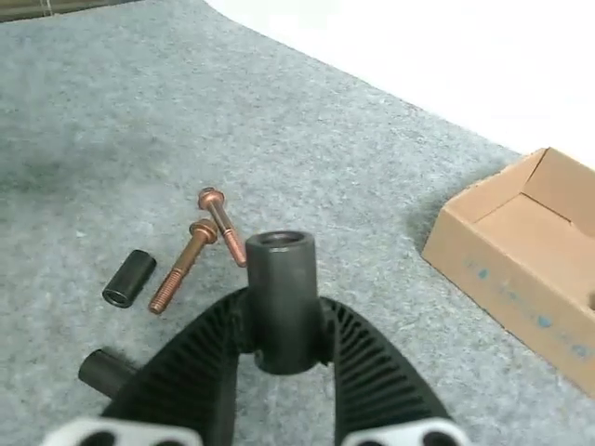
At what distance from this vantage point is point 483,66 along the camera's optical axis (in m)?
0.444

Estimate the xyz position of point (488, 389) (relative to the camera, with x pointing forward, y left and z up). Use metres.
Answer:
(0.245, -0.104, -0.097)

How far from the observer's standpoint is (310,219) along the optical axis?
0.334m

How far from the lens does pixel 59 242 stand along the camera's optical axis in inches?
11.25

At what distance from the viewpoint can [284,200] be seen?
1.140ft

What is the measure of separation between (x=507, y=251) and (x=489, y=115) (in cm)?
25.6

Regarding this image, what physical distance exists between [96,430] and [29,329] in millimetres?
209

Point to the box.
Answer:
(521,256)

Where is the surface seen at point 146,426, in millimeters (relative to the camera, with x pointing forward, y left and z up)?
(74, 29, -36)

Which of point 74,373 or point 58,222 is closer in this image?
point 74,373

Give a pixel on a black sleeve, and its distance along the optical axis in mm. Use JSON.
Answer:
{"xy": [282, 289], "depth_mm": 112}

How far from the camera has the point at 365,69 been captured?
1.756 feet

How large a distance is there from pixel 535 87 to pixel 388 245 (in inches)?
9.71

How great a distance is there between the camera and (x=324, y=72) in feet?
1.792

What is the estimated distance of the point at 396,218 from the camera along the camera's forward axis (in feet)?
1.144

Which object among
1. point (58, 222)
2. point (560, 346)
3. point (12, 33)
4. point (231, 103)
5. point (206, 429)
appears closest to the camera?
point (206, 429)

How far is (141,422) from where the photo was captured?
7.6cm

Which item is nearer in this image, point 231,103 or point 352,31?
point 231,103

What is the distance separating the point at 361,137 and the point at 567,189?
194 millimetres
